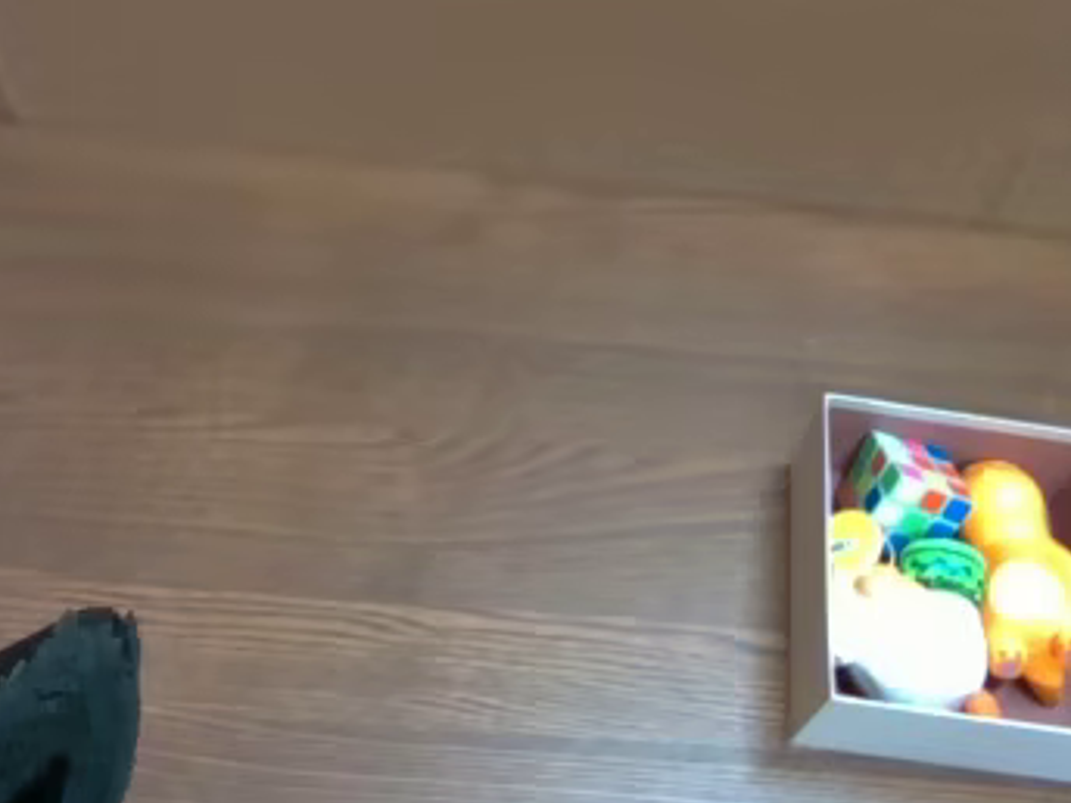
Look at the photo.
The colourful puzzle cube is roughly 3.0 inches across.
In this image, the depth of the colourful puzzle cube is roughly 24.4 inches.
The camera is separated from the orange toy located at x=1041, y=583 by 23.7 inches.
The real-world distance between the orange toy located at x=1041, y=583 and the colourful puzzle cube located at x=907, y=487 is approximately 3.7 inches.
